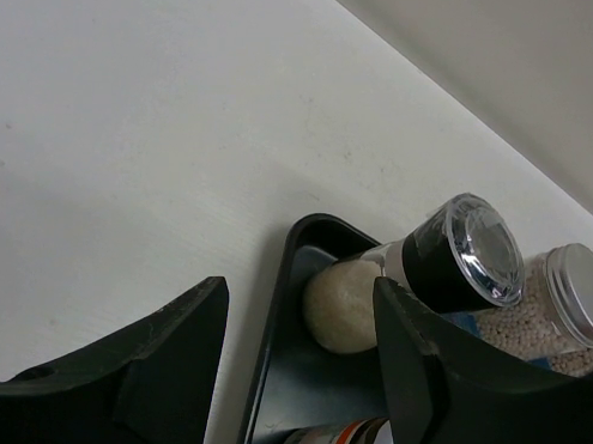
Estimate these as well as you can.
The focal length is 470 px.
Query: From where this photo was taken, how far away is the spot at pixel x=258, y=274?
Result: approx. 31.1 centimeters
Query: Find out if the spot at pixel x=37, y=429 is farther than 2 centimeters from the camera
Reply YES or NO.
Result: YES
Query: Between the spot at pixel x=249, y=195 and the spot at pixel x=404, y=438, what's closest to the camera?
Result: the spot at pixel x=404, y=438
